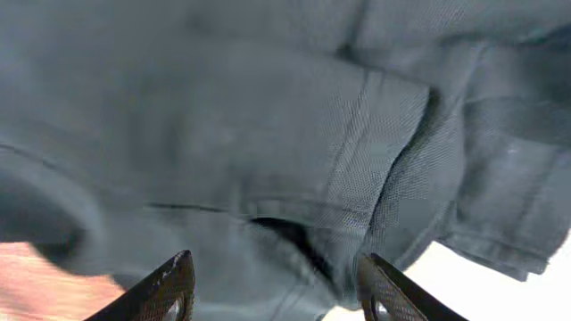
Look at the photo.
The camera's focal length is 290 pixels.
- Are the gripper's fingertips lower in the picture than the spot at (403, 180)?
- yes
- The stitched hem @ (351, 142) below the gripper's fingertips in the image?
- no
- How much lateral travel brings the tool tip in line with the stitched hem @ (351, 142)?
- 3.1cm to the right
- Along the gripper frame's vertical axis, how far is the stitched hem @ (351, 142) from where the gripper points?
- 2.4cm up
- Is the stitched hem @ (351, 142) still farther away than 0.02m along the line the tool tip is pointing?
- yes
